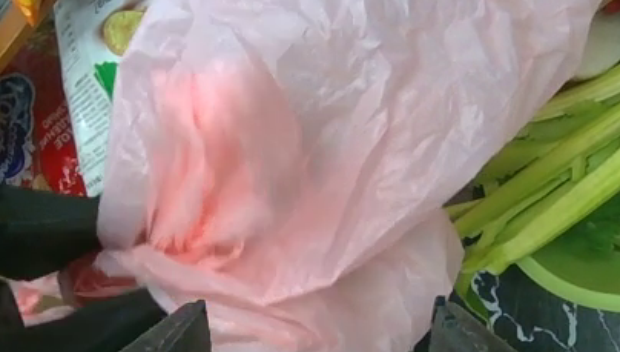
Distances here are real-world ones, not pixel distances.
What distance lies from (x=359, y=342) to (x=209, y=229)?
6.3cm

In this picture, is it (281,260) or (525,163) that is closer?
(281,260)

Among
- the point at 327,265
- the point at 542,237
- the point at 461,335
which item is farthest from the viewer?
the point at 542,237

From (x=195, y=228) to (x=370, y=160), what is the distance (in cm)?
6.2

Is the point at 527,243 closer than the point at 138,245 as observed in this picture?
No

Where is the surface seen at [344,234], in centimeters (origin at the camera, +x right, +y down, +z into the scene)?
(1.1, 1.9, 21.3)

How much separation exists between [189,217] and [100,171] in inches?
11.38

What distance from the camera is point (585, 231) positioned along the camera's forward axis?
347mm

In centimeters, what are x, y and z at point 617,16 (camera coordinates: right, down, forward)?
(15.1, -7.8, 32.8)

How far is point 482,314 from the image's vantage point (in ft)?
1.397

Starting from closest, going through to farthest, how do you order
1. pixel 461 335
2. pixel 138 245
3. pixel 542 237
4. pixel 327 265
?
pixel 461 335, pixel 327 265, pixel 138 245, pixel 542 237

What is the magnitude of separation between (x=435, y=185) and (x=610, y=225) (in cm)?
17.9

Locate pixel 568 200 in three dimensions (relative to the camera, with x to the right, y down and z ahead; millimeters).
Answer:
(124, 12, 314)

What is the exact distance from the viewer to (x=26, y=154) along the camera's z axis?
562mm

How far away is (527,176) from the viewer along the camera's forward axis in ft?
1.054

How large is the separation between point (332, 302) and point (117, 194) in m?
0.084

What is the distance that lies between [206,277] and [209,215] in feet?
0.067

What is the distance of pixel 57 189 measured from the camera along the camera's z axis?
1.744 feet

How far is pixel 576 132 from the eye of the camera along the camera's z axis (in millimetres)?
319

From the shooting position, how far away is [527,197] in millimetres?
322

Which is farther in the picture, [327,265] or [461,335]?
[327,265]

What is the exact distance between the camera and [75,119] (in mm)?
490

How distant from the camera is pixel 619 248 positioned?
35.0 cm
